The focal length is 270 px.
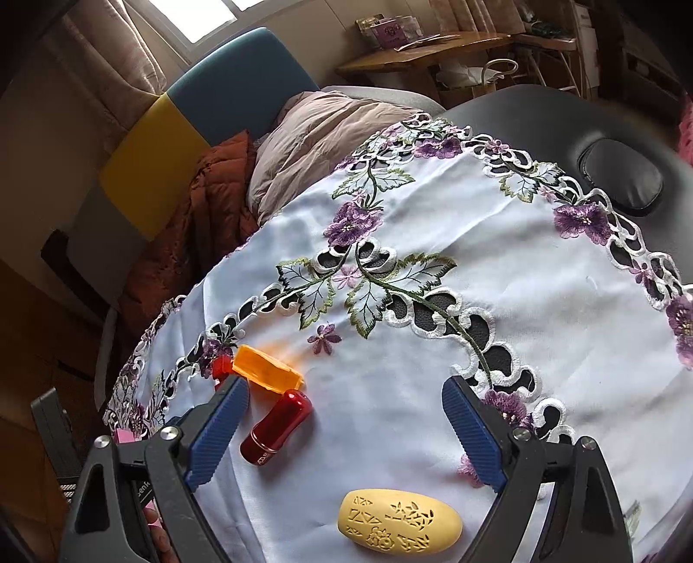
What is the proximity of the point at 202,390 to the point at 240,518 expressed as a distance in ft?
0.474

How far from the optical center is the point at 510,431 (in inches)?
2.69

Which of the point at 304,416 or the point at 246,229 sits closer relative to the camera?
the point at 304,416

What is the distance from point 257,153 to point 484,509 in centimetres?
75.1

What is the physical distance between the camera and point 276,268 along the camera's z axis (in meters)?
0.284

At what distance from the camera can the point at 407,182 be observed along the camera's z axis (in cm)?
25.7

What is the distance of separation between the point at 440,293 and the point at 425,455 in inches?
4.50

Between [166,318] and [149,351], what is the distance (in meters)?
0.067

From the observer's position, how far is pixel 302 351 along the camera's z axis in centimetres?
22.1

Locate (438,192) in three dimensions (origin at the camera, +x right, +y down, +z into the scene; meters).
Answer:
(0.091, -0.107, 0.231)

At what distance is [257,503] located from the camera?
16.5 centimetres

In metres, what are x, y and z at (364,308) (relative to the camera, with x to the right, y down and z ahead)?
(0.016, 0.004, 0.212)

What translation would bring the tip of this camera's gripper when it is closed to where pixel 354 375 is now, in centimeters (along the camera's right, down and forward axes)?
(0.6, 1.6, 6.1)

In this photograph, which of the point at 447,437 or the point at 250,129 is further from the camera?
the point at 250,129

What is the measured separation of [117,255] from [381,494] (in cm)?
104.2

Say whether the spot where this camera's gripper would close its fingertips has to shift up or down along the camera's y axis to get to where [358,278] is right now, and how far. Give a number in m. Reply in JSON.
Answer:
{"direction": "up", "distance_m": 0.058}

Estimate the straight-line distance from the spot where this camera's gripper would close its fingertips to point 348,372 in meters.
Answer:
0.066

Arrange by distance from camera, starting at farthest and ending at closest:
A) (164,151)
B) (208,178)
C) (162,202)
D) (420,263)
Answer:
(162,202) → (164,151) → (208,178) → (420,263)

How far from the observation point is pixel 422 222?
0.224 meters

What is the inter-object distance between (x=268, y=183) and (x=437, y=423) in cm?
48.5

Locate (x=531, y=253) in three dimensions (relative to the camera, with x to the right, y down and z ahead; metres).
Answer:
(0.142, -0.038, 0.164)

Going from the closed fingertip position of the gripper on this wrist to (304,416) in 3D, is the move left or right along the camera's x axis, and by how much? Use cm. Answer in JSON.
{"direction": "left", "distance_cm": 3.1}

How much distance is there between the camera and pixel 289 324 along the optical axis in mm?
240

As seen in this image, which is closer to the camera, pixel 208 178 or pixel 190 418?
pixel 190 418

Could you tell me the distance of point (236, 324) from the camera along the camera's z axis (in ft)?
0.910

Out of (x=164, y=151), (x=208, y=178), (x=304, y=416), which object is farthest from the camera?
(x=164, y=151)

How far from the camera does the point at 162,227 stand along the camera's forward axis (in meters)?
0.699
